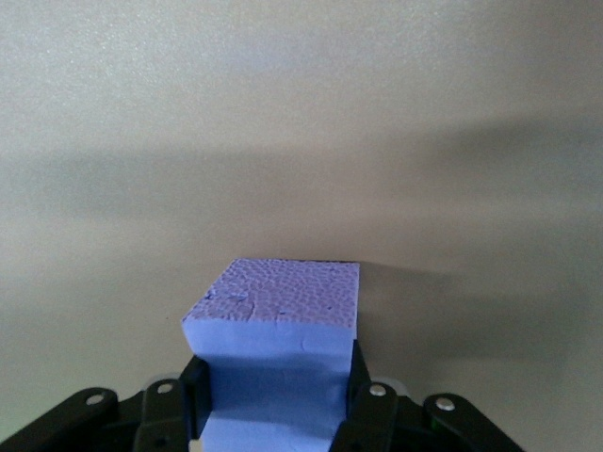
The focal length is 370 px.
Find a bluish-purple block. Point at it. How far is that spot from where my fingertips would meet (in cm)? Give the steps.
Where the fingertips would meet: pixel (281, 368), depth ≈ 16.4 cm
Bluish-purple block: pixel (273, 325), depth ≈ 12.4 cm
Forward = object depth − fingertip depth = 12.4 − 16.4 = -4.0 cm
Right of the fingertips ≈ 0.0 cm
Down from the fingertips ≈ -3.0 cm
Straight-line distance = √(forward² + right² + down²) = √((-4.0)² + 0.0² + (-3.0)²) = 5.0 cm
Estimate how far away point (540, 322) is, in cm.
17.4
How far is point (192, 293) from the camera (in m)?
0.19
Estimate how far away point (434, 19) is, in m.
0.14
